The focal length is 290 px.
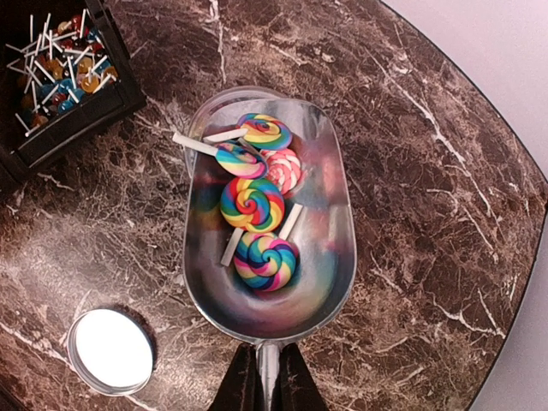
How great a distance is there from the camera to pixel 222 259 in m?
0.105

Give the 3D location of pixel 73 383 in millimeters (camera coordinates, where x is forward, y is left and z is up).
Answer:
(213, 194, -178)

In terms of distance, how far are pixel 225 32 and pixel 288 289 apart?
0.301 m

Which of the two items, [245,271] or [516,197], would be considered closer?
[245,271]

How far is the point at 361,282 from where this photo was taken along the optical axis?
0.278 m

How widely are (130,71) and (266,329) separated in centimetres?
18.4

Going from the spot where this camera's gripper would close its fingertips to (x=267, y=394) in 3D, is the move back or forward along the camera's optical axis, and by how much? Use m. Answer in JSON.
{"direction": "back", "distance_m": 0.030}

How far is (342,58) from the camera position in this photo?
31.4 cm

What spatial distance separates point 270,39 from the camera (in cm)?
30.1

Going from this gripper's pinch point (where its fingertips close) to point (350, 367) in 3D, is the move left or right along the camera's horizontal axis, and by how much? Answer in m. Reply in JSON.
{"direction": "right", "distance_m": 0.087}

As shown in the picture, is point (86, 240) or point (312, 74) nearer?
point (86, 240)

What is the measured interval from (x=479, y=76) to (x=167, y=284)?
52.6 cm

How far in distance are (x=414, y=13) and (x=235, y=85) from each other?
1.040ft

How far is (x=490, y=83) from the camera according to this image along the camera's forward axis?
0.351 metres

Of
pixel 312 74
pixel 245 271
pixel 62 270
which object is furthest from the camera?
pixel 312 74

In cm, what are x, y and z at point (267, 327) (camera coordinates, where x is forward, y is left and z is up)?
(8.9, 0.0, -3.9)

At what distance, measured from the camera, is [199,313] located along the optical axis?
0.248 m

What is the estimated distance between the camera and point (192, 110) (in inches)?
10.76

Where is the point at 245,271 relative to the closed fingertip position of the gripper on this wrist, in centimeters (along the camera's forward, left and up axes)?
(1.4, 0.8, 2.7)

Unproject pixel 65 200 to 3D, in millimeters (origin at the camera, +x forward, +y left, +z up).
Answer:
(239, 195, 5)

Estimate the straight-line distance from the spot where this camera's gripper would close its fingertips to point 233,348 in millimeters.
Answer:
177

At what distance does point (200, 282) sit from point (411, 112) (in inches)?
13.18

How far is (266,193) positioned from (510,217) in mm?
426

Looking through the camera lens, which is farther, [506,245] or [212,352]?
[506,245]

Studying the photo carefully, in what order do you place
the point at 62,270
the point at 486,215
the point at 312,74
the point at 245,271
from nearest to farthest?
the point at 245,271 < the point at 62,270 < the point at 312,74 < the point at 486,215

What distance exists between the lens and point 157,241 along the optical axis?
0.251 metres

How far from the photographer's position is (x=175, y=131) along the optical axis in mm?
267
